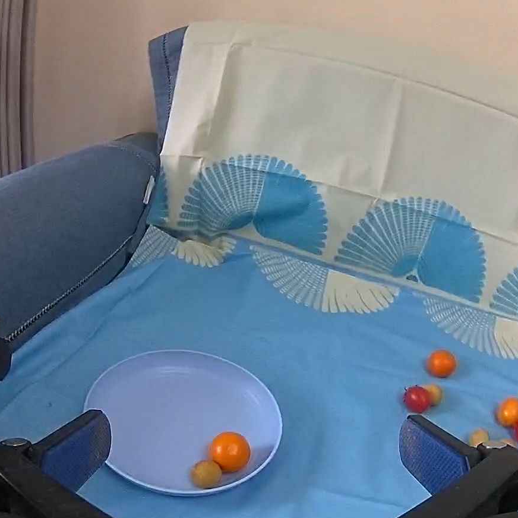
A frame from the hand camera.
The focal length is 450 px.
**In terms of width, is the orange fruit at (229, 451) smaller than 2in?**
Yep.

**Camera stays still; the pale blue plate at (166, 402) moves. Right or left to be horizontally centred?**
right

